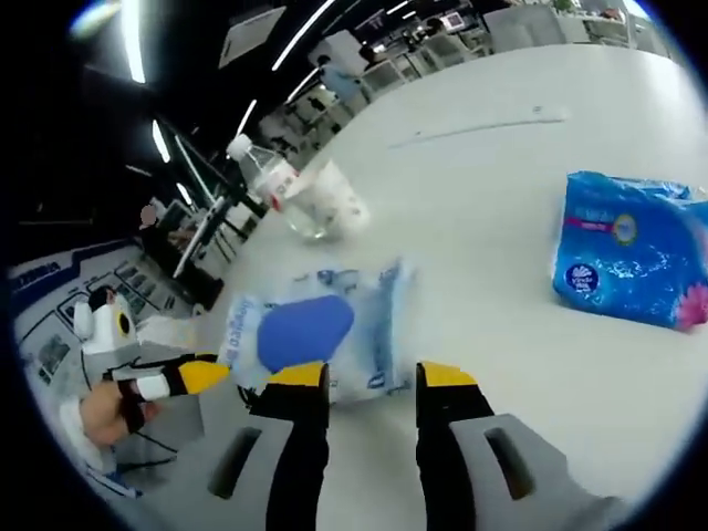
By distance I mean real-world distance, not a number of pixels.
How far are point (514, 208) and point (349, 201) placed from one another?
6.51 inches

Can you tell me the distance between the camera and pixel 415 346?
0.140 meters

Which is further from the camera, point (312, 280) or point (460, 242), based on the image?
point (312, 280)

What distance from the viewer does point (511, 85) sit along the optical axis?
26.4 cm

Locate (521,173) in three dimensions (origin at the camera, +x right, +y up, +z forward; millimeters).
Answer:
(135, 75, 162)

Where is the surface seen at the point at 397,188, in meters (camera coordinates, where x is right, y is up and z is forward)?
(0.037, 0.085, 0.273)

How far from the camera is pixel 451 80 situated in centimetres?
46.3

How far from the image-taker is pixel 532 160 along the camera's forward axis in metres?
0.160

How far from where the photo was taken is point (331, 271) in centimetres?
22.4

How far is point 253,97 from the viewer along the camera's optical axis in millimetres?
3574

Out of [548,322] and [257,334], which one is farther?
[257,334]

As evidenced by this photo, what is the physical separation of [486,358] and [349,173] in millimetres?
393

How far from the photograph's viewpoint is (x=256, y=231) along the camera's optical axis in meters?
0.646

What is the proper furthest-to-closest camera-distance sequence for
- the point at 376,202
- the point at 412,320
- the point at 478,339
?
1. the point at 376,202
2. the point at 412,320
3. the point at 478,339

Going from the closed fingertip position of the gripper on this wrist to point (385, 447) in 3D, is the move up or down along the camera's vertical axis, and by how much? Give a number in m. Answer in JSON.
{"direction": "down", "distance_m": 0.057}

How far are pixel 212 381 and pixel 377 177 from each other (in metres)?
0.329

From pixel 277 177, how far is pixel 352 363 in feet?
0.742

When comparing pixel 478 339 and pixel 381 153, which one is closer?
pixel 478 339

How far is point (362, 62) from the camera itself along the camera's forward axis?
105.47 inches

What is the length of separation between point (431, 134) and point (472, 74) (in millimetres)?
339

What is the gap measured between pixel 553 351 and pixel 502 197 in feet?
0.414

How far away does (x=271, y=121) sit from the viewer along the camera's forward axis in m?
4.014

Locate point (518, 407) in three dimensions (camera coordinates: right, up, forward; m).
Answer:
(0.074, -0.073, 0.079)

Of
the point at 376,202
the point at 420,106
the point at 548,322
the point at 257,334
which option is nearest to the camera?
the point at 548,322

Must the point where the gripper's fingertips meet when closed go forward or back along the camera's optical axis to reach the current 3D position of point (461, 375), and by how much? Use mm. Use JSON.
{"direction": "back", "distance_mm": 37}

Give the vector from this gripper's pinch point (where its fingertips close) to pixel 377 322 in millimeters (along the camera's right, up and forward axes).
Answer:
(-5, 15, 19)

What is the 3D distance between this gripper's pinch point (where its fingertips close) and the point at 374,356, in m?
0.008
